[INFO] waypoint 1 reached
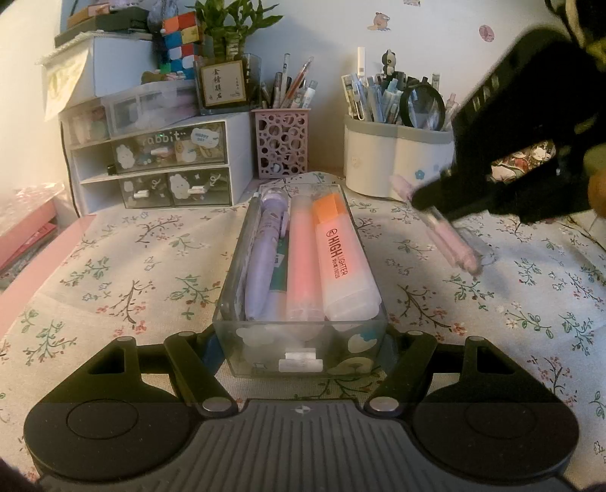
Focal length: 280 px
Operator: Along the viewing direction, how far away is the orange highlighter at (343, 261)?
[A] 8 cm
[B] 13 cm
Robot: [B]
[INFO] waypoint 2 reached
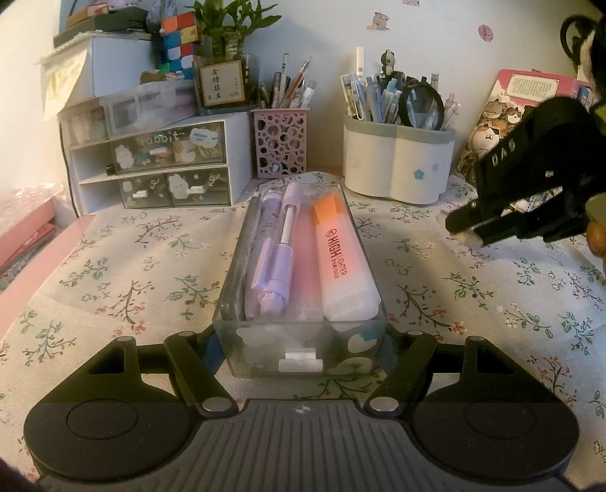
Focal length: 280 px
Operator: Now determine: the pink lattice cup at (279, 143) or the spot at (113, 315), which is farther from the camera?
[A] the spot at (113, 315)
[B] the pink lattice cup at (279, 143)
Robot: [B]
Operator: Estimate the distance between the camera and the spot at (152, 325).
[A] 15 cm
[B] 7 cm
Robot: [A]
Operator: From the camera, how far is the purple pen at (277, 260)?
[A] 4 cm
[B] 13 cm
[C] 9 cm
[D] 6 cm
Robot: [B]
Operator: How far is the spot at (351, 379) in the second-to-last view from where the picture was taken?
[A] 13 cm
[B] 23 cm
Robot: [A]
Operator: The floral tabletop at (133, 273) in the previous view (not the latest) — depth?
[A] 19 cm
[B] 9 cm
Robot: [A]
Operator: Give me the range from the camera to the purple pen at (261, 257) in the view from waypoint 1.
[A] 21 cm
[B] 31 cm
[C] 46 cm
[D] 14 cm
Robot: [D]
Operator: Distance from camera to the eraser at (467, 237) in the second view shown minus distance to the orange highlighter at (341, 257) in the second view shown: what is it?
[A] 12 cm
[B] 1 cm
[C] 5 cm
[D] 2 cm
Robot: [C]
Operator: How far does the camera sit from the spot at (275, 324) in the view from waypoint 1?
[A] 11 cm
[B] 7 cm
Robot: [A]
